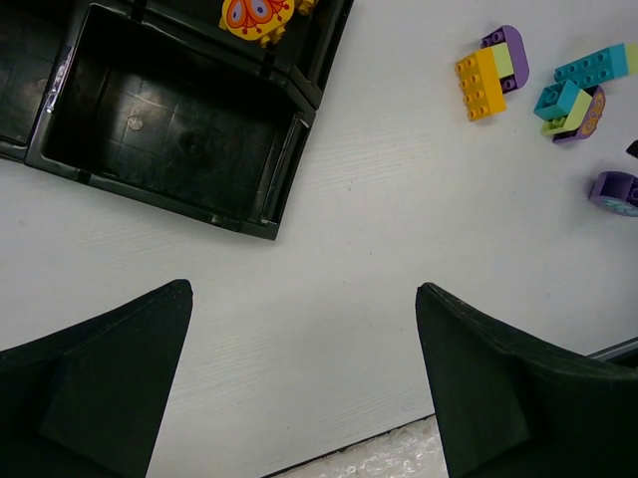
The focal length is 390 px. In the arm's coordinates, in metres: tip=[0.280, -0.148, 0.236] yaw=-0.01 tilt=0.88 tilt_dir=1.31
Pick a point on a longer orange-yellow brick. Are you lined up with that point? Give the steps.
Longer orange-yellow brick: at (477, 70)
Spot straight below the gripper: (240, 254)
Gap right in the image ~ 0.223 m
Gap up in the image ~ 0.179 m
Image right, in the arm's axes = (cos(yaw), sin(yaw)) = (cos(-0.01), sin(-0.01)) = (1.000, -0.010)
Image up, in the arm's axes = (-sin(yaw), cos(yaw)) = (0.010, 1.000)
Move = gap right * image right + gap up * image up = 0.223 * (1.000, -0.010) + 0.179 * (0.010, 1.000) = (0.225, 0.177) m
New position = tip + move = (0.280, -0.148) + (0.225, 0.177) = (0.505, 0.029) m
Length of the move = sqrt(0.225**2 + 0.177**2) = 0.286 m
Lined up (within 0.02 m)? 0.286 >= 0.02, so no
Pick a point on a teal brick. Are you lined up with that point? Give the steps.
Teal brick: at (596, 69)
Spot straight below the gripper: (240, 254)
Gap right in the image ~ 0.349 m
Gap up in the image ~ 0.187 m
Image right, in the arm's axes = (cos(yaw), sin(yaw)) = (cos(-0.01), sin(-0.01)) = (1.000, -0.010)
Image up, in the arm's axes = (-sin(yaw), cos(yaw)) = (0.010, 1.000)
Move = gap right * image right + gap up * image up = 0.349 * (1.000, -0.010) + 0.187 * (0.010, 1.000) = (0.351, 0.184) m
New position = tip + move = (0.280, -0.148) + (0.351, 0.184) = (0.631, 0.036) m
Length of the move = sqrt(0.351**2 + 0.184**2) = 0.396 m
Lined up (within 0.02 m)? 0.396 >= 0.02, so no
